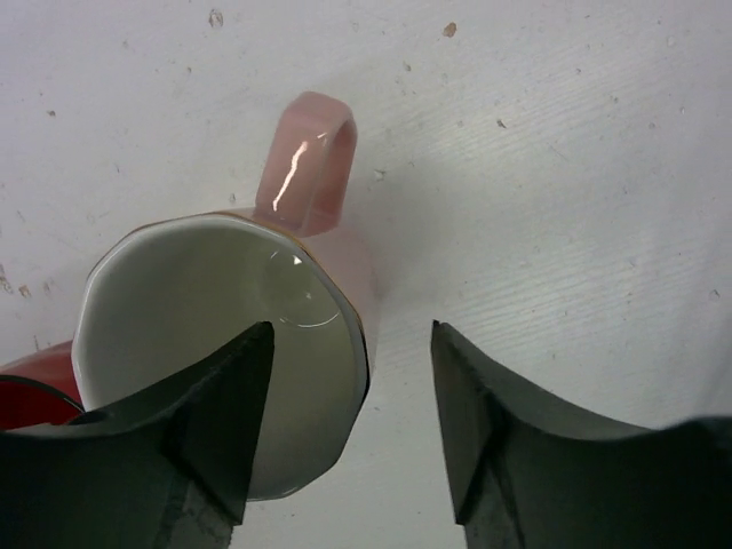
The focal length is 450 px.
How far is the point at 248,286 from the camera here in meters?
0.209

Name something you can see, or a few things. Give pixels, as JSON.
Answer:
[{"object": "pink mug", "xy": [206, 292]}]

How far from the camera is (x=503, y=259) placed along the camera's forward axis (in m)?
0.213

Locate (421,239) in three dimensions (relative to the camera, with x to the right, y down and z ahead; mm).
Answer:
(23, -19, 216)

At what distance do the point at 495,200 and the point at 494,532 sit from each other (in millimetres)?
155

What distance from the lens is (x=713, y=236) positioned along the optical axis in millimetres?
201

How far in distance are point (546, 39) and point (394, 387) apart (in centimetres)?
17.8

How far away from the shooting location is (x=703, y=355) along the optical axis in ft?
0.699

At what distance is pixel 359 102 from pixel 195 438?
16.7 cm

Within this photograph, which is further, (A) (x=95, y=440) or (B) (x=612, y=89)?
(B) (x=612, y=89)

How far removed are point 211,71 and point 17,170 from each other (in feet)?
0.388

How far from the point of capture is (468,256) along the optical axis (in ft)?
0.706

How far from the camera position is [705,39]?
18.6cm

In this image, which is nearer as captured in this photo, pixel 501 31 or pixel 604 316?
pixel 501 31

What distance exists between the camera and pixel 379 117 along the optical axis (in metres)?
0.206

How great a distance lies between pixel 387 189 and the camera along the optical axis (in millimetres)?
212

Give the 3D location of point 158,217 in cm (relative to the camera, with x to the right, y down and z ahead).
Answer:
(-11.0, -3.1, 22.7)

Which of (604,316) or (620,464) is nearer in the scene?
(620,464)
